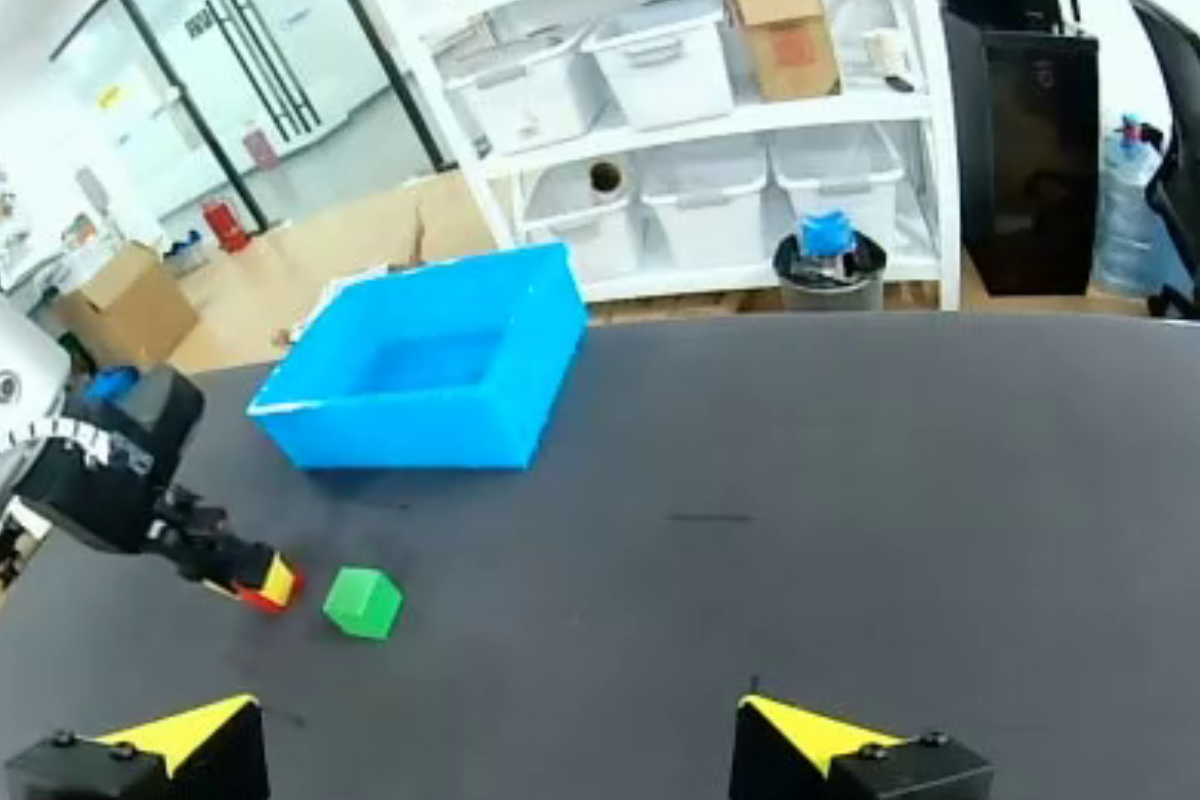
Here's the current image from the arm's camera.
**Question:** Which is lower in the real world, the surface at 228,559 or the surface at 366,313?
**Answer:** surface at 366,313

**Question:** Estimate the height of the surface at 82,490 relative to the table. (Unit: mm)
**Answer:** 167

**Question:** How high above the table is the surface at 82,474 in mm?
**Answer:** 173

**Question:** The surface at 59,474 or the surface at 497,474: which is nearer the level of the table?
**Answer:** surface at 497,474

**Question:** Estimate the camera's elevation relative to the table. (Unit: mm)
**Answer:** 274

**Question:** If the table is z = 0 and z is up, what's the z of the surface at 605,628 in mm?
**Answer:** 0

